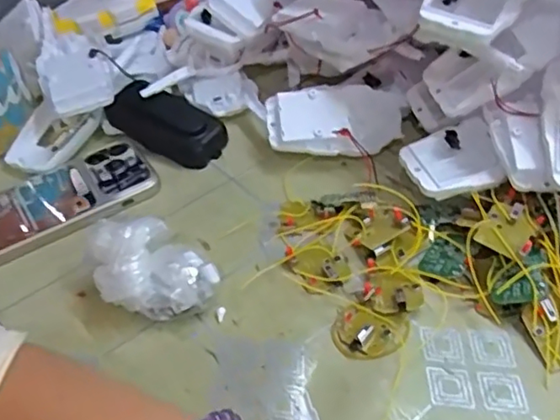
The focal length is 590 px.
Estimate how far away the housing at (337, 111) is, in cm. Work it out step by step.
Opposite edges: (266, 120), (401, 120)
True span ≈ 11.1 cm
Apparent span = 401 − 266 = 135 px
Distance = focal length × true span ÷ apparent span = 590 × 11.1 ÷ 135 = 48.5 cm
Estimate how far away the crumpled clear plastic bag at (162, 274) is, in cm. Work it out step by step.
Opposite edges: (92, 276), (220, 276)
True span ≈ 8.4 cm
Apparent span = 220 − 92 = 128 px
Distance = focal length × true span ÷ apparent span = 590 × 8.4 ÷ 128 = 38.7 cm
